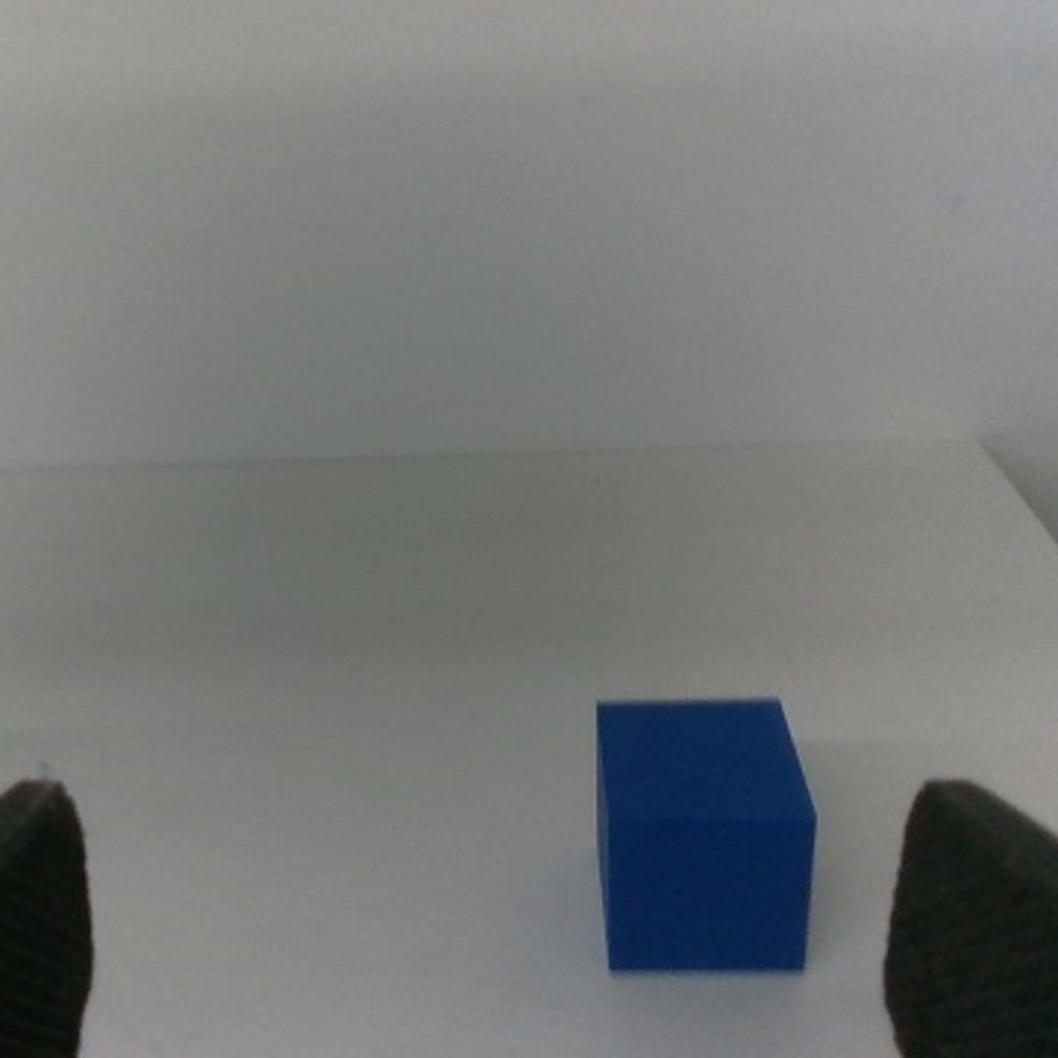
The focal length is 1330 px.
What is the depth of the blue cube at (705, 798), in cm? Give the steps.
Real size ≈ 6.8 cm
Edge pixels: (704, 704), (709, 969)
Size in pixels = sqrt((709 - 704)^2 + (969 - 704)^2) = 265 px
Distance from the camera = focal length * real size / size in pixels = 1330 * 6.8 / 265 = 34.1 cm
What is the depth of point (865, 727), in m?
0.449
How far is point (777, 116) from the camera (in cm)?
58.4
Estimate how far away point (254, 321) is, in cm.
63.5
